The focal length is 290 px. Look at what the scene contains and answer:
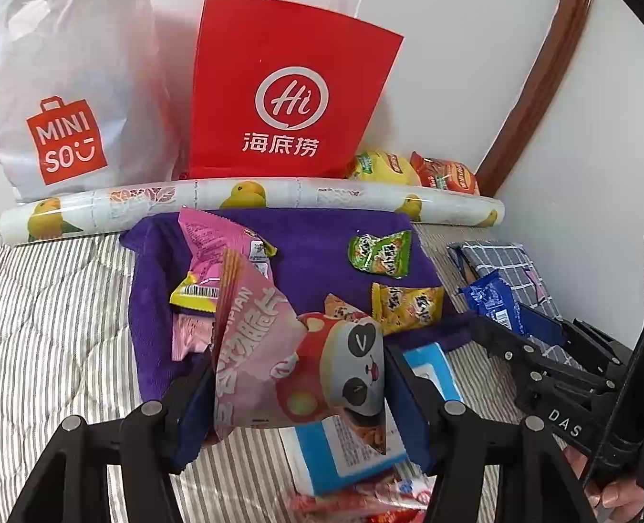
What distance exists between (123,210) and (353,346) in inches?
11.48

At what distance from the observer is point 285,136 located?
1.106 feet

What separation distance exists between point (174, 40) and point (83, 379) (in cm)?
41.2

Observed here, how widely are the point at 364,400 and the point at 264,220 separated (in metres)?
0.276

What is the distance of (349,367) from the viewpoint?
0.096m

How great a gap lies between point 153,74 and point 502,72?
2.151 feet

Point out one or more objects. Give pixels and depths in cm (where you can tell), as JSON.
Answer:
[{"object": "pink panda snack bag", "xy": [288, 354], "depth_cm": 9.3}, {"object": "yellow packet", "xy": [408, 307], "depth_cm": 30.4}, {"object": "white MINISO bag", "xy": [64, 102]}]

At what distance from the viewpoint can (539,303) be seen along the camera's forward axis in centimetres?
43.6

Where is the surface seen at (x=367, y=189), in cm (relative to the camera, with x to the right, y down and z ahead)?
(6.2, -9.8, 39.2)

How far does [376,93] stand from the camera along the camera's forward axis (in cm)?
32.1

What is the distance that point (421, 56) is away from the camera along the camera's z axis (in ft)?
1.321

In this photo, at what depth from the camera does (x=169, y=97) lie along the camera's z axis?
0.302m

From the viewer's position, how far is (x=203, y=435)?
7.7 cm

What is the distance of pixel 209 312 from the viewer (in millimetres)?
250

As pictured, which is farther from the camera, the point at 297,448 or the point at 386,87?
the point at 386,87

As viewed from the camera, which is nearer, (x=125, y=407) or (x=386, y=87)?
(x=125, y=407)

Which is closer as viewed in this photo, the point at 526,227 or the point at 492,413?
the point at 492,413

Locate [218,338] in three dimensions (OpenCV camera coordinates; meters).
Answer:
(-0.034, 0.025, 0.091)
